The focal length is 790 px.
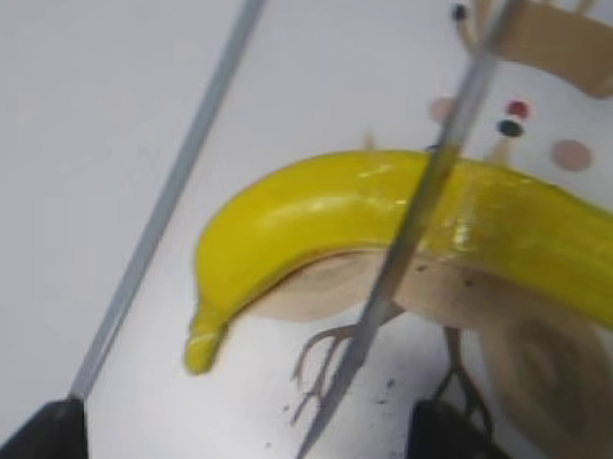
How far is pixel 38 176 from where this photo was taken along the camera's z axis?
321 millimetres

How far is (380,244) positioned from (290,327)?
0.166ft

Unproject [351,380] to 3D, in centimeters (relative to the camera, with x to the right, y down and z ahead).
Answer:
(1.6, 5.3, 28.1)

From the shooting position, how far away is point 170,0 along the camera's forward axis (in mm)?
319

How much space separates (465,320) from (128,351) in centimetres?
12.5

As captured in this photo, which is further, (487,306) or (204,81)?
(204,81)

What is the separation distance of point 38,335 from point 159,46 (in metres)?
0.13

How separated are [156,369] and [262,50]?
0.13 m

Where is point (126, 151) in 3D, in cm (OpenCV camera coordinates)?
(-7.2, -3.2, 31.4)

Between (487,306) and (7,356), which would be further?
(7,356)

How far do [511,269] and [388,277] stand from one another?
47mm

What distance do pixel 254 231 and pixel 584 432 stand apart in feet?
0.41

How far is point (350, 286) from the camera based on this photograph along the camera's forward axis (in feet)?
0.94

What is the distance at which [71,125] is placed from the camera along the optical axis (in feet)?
1.05

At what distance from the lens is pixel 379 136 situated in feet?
0.96

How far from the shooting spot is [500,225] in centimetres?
25.0

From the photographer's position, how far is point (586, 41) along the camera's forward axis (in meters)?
0.28

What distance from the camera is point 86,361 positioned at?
30.1 centimetres

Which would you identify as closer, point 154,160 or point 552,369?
point 552,369

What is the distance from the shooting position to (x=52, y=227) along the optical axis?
0.32 meters

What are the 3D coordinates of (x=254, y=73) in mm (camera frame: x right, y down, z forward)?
(-20, -60, 305)
